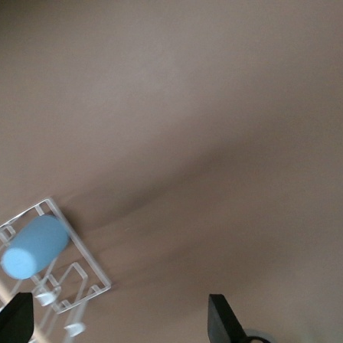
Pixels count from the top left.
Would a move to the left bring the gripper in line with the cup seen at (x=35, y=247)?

yes

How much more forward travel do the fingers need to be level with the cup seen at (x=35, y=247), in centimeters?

28.3 centimeters

